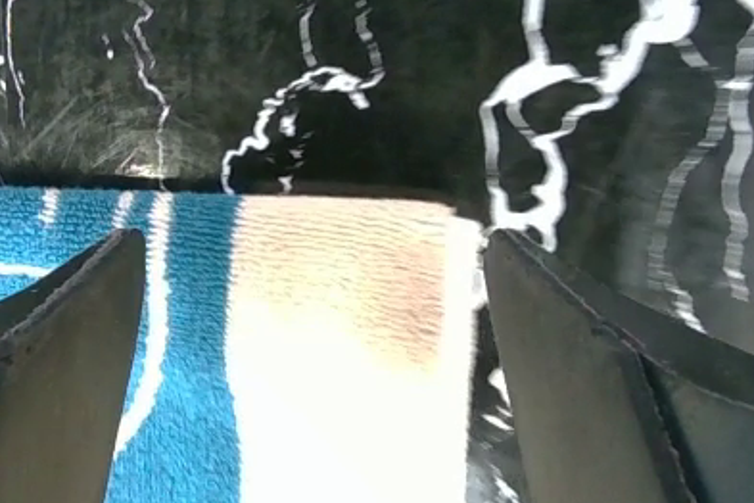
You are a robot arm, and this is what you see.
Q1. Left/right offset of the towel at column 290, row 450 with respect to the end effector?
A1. 0.6 cm left

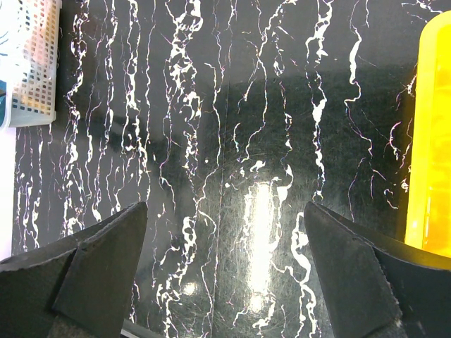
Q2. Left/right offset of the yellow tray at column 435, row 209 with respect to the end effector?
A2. 20.9 cm right

